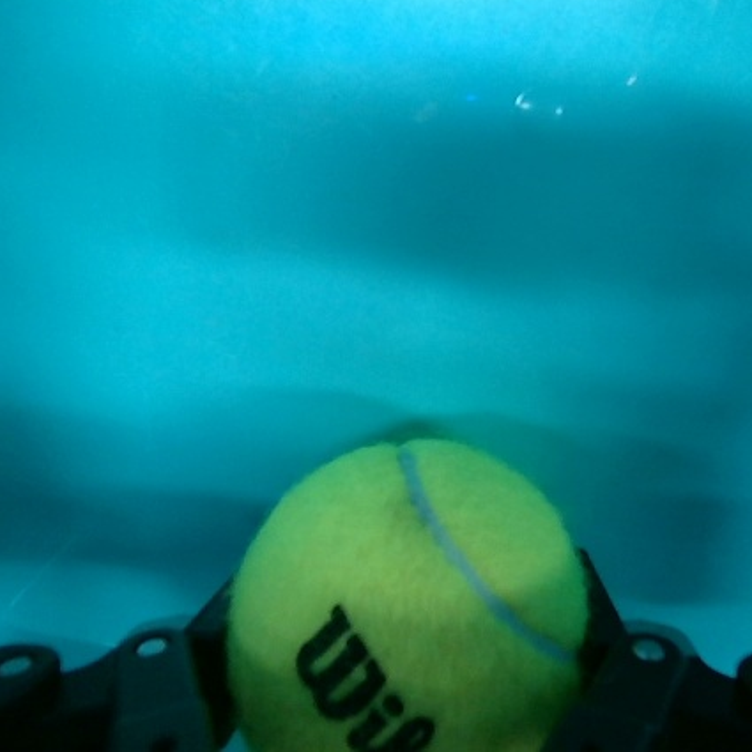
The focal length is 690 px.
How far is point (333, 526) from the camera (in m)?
0.12
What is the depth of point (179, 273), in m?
0.14
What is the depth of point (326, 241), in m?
0.14
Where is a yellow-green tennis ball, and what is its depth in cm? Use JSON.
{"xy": [409, 614], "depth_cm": 10.8}
